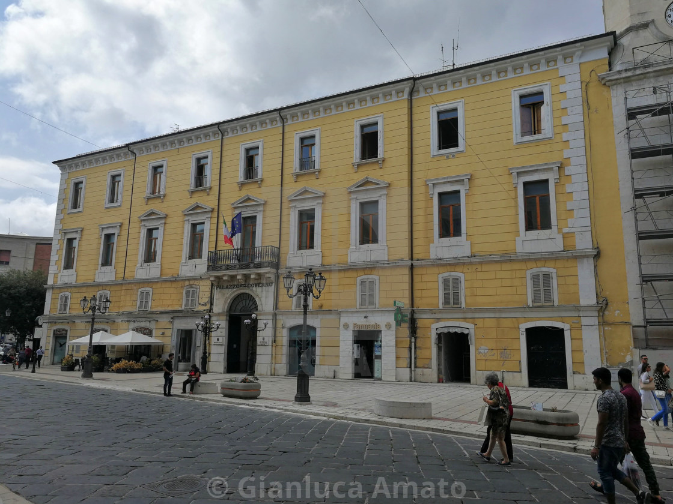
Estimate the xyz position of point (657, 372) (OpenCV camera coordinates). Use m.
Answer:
(7.92, 2.97, 12.23)

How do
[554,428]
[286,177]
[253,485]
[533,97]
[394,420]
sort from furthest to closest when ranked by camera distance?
[286,177]
[533,97]
[394,420]
[554,428]
[253,485]

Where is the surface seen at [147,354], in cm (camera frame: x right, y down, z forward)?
(-1079, 588, 2831)

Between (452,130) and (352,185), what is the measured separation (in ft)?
16.7

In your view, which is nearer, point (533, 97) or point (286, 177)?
point (533, 97)

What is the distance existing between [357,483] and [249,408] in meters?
7.96

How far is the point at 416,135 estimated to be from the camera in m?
22.5

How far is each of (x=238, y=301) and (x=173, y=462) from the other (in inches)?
739

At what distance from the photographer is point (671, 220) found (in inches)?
683

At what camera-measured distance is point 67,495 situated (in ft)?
19.0

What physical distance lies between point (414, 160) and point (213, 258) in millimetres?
11616

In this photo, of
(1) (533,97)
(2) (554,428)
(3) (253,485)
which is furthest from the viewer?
(1) (533,97)

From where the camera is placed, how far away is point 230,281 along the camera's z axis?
25.8 metres

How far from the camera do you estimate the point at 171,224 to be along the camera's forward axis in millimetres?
28547

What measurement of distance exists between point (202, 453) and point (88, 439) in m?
2.59

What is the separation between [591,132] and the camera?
1903 cm

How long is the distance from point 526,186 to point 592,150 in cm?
267

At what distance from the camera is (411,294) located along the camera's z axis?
21.2m

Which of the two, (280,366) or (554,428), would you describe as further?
(280,366)

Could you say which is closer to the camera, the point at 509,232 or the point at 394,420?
the point at 394,420

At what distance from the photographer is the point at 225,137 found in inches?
1099

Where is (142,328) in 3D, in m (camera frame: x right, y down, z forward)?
(-11.22, 4.42, 28.62)

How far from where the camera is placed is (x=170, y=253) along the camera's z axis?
93.0ft
